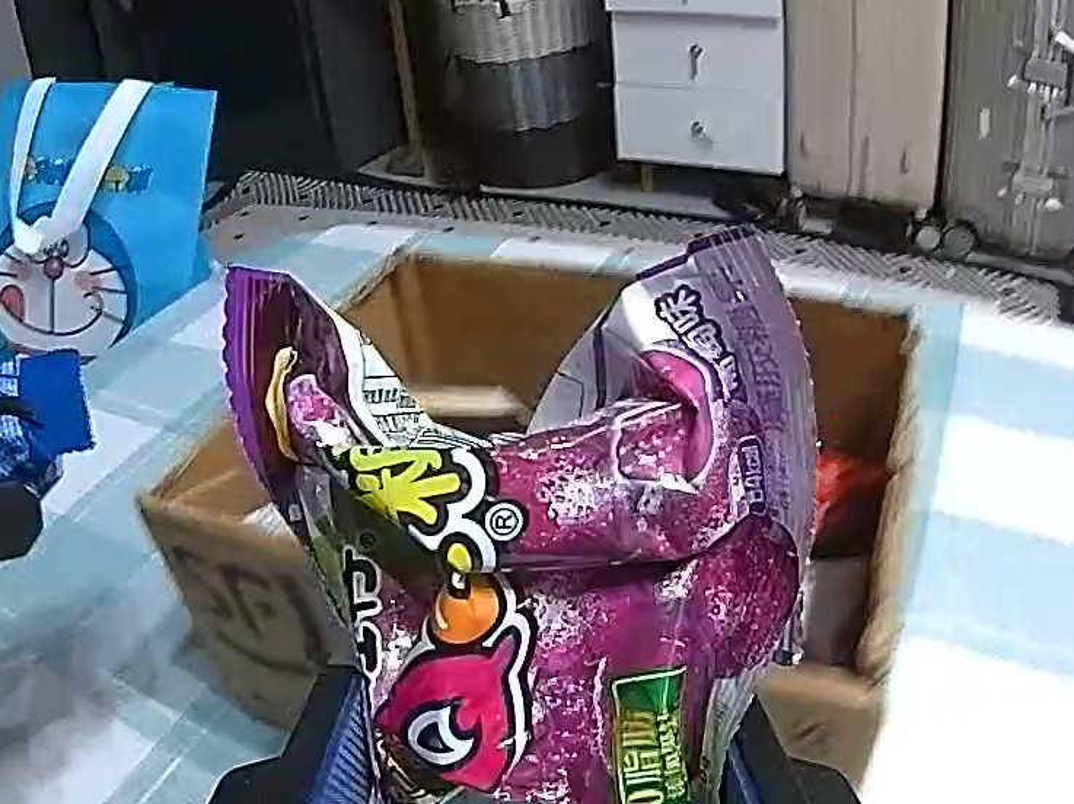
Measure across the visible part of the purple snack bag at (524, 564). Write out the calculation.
True size ≈ 6.5 cm
Opposite edges: (323, 579), (807, 544)
Size in the image = √((807 - 323)² + (579 - 544)²) = 485 px
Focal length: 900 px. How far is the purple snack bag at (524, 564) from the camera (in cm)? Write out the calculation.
Distance = focal length · true size / size in the image = 900 · 6.5 / 485 = 12.1 cm
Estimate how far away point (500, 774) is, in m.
0.12
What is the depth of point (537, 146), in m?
2.23
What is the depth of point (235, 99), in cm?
245.3
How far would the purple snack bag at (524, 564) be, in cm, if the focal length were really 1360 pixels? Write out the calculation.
Distance = focal length · true size / size in the image = 1360 · 6.5 / 485 = 18.2 cm
